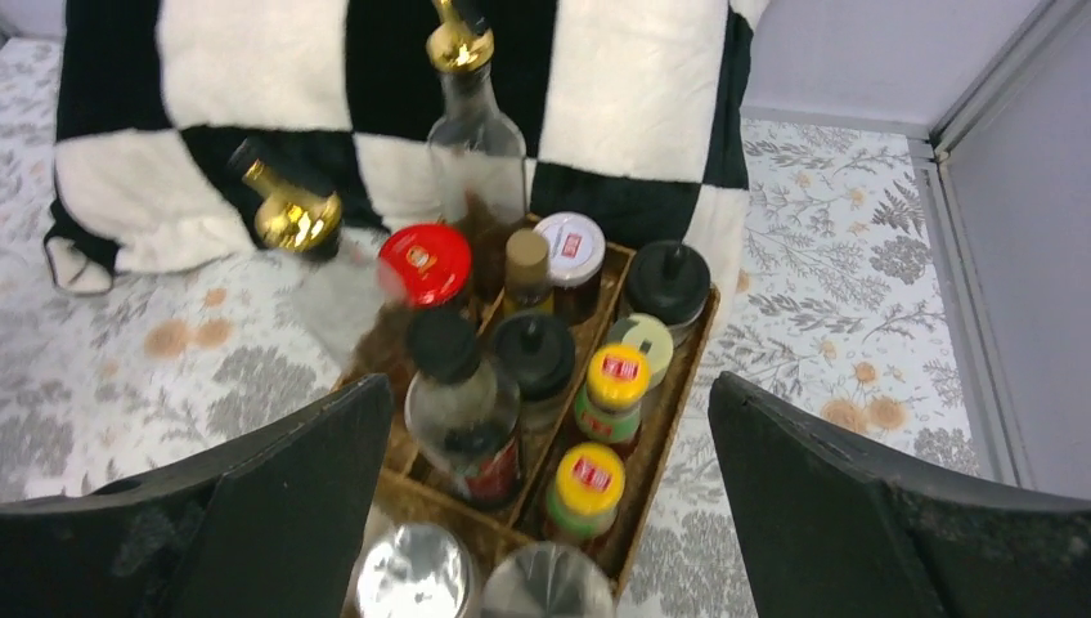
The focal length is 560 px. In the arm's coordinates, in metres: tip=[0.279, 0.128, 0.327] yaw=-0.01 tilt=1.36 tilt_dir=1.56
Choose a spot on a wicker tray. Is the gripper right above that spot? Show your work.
Wicker tray: pixel (494, 533)
Spot straight below the gripper: (547, 495)
Error right in the image ≈ -0.038 m
Error up in the image ≈ -0.006 m
Image right, in the arm's axes = (cos(yaw), sin(yaw)) = (cos(-0.01), sin(-0.01)) = (1.000, -0.010)
Image up, in the arm's axes = (-sin(yaw), cos(yaw)) = (0.010, 1.000)
Move = error right × image right + error up × image up = -0.038 × (1.000, -0.010) + (-0.006) × (0.010, 1.000) = (-0.038, -0.006) m
Target = tip + move = (0.279, 0.128) + (-0.038, -0.006) = (0.241, 0.122) m
Length of the move = √((-0.038)² + (-0.006)²) = 0.038 m
Lined up (within 0.02 m)? 0.038 ≥ 0.02, so no
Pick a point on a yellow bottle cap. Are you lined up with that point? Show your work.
Yellow bottle cap: pixel (592, 469)
Spot straight below the gripper: (547, 495)
Error right in the image ≈ 0.021 m
Error up in the image ≈ 0.007 m
Image right, in the arm's axes = (cos(yaw), sin(yaw)) = (cos(-0.01), sin(-0.01)) = (1.000, -0.010)
Image up, in the arm's axes = (-sin(yaw), cos(yaw)) = (0.010, 1.000)
Move = error right × image right + error up × image up = 0.021 × (1.000, -0.010) + 0.007 × (0.010, 1.000) = (0.021, 0.007) m
Target = tip + move = (0.279, 0.128) + (0.021, 0.007) = (0.300, 0.135) m
Length of the move = √(0.021² + 0.007²) = 0.022 m
Lined up (within 0.02 m)? 0.022 ≥ 0.02, so no
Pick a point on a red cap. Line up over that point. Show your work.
Red cap: pixel (426, 250)
Spot straight below the gripper: (547, 495)
Error right in the image ≈ -0.086 m
Error up in the image ≈ 0.168 m
Image right, in the arm's axes = (cos(yaw), sin(yaw)) = (cos(-0.01), sin(-0.01)) = (1.000, -0.010)
Image up, in the arm's axes = (-sin(yaw), cos(yaw)) = (0.010, 1.000)
Move = error right × image right + error up × image up = -0.086 × (1.000, -0.010) + 0.168 × (0.010, 1.000) = (-0.084, 0.169) m
Target = tip + move = (0.279, 0.128) + (-0.084, 0.169) = (0.195, 0.297) m
Length of the move = √((-0.084)² + 0.169²) = 0.189 m
Lined up already (within 0.02 m)? 0.189 ≥ 0.02, so no
